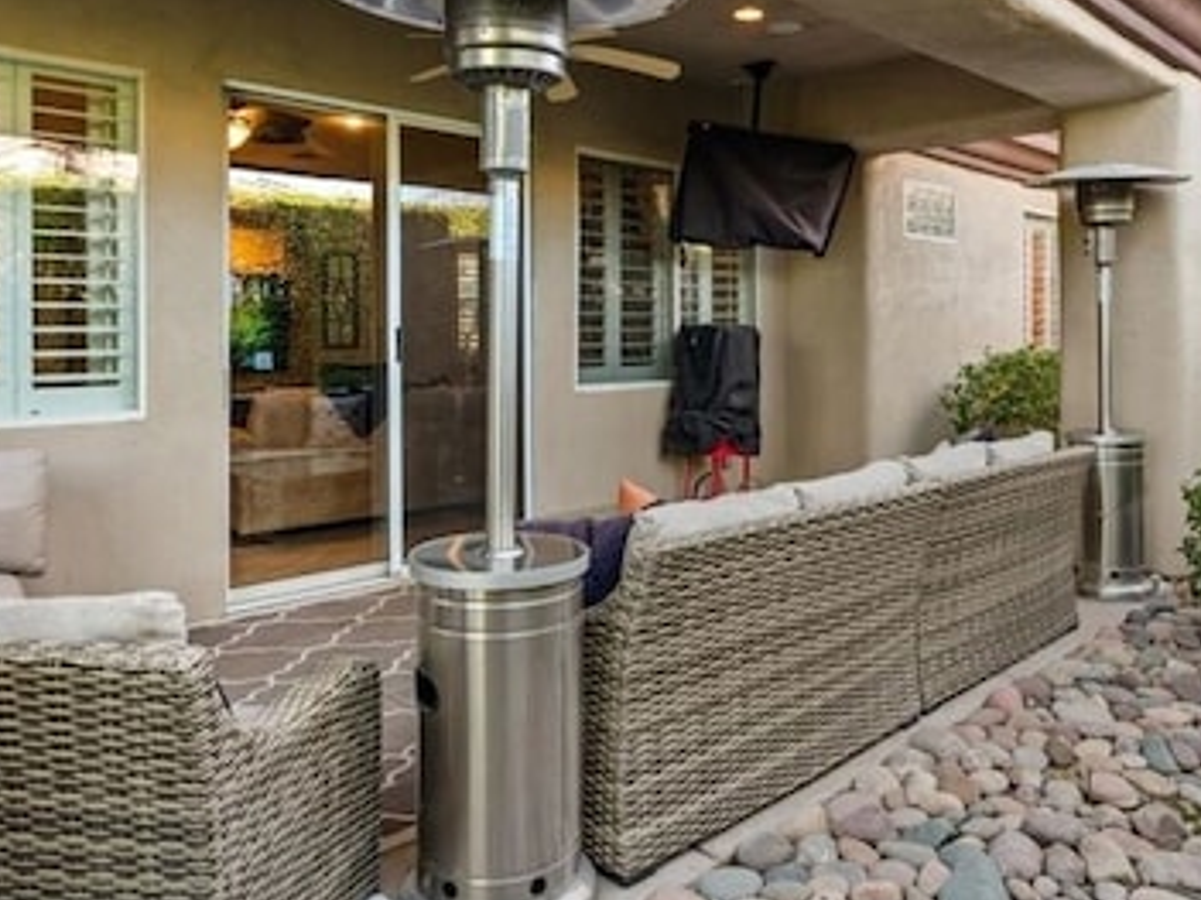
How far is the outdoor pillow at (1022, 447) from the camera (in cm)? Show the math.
Opposite edges: (988, 458), (1056, 441)
Actual size ~ 30.2 cm
Size in the image = sqrt((1056 - 988)**2 + (458 - 441)**2) = 70 px
Focal length ~ 1060 px
Distance = focal length * actual size / size in the image = 1060 * 30.2 / 70 = 457.3 cm
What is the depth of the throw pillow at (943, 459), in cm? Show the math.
Opposite edges: (908, 471), (989, 451)
Actual size ~ 32.4 cm
Size in the image = sqrt((989 - 908)**2 + (471 - 451)**2) = 83 px
Distance = focal length * actual size / size in the image = 1060 * 32.4 / 83 = 413.8 cm
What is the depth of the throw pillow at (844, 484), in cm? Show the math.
Opposite edges: (799, 501), (909, 472)
Actual size ~ 37.9 cm
Size in the image = sqrt((909 - 799)**2 + (501 - 472)**2) = 114 px
Distance = focal length * actual size / size in the image = 1060 * 37.9 / 114 = 352.4 cm
